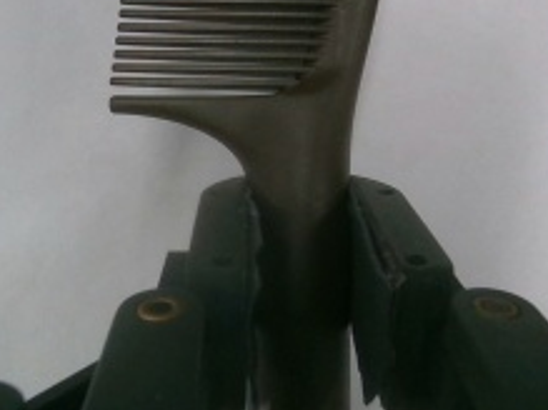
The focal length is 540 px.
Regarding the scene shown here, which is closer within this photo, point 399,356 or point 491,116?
point 399,356

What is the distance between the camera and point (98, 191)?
13.4 cm

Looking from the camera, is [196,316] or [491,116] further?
[491,116]

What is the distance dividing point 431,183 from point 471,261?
0.077 feet

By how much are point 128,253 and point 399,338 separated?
0.080 metres

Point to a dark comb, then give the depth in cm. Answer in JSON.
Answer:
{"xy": [279, 51], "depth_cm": 8.4}

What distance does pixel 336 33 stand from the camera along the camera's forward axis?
8.3 cm

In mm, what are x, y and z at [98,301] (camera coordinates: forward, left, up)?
(129, 42, -23)

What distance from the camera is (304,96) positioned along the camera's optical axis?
82 mm

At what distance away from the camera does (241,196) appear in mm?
88

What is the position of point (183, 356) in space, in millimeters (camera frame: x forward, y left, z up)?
(61, 10, -17)

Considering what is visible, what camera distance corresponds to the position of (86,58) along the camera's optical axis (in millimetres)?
140

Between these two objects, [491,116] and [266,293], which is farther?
[491,116]

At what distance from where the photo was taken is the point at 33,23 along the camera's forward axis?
0.455 feet

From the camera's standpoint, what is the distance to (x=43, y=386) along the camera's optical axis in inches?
4.84

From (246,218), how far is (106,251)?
6.2 cm

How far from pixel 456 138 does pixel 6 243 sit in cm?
12.4

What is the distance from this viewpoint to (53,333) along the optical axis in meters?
0.126
